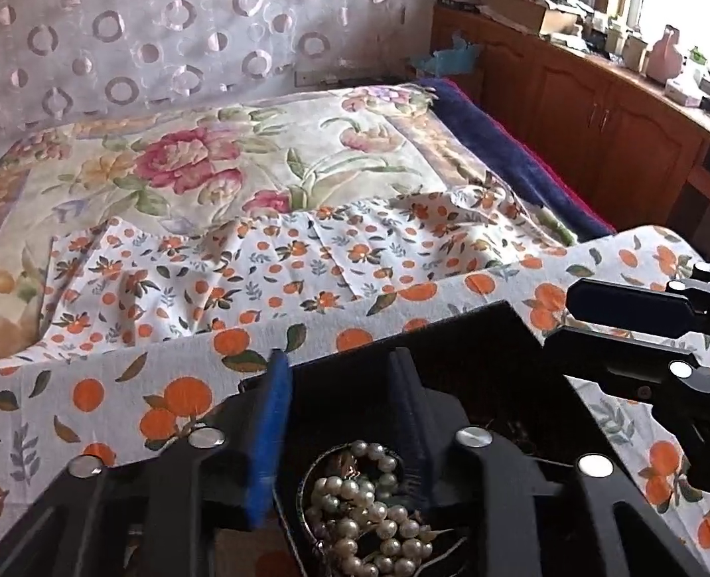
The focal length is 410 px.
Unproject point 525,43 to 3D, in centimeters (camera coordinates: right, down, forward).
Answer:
(71.1, -98.2, 134.3)

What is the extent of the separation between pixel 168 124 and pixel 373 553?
1.181 metres

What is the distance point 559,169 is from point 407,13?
1.104 m

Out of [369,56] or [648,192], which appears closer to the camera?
[648,192]

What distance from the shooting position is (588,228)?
793 mm

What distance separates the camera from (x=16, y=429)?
0.553 feet

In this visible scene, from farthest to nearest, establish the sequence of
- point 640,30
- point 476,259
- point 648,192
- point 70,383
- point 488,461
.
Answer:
point 640,30, point 648,192, point 476,259, point 70,383, point 488,461

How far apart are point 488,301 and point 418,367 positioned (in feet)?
0.327

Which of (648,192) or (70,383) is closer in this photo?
(70,383)

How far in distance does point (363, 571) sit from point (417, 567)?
0.076 ft

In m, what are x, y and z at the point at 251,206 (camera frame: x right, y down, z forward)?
(-0.202, -0.158, 0.766)

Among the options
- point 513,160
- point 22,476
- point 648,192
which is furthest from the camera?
point 648,192

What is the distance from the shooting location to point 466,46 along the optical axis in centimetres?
158.0

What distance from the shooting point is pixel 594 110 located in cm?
117.1

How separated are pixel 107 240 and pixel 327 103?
29.72 inches

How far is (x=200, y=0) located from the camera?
1356mm

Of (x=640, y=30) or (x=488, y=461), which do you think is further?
(x=640, y=30)

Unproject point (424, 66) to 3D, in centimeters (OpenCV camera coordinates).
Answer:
(31.6, -97.4, 159.4)

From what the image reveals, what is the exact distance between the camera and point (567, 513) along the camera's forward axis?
6.6 centimetres

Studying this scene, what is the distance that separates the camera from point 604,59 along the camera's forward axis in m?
1.195

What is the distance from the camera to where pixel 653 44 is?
1.005m

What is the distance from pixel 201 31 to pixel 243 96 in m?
0.402

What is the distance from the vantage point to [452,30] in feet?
5.588
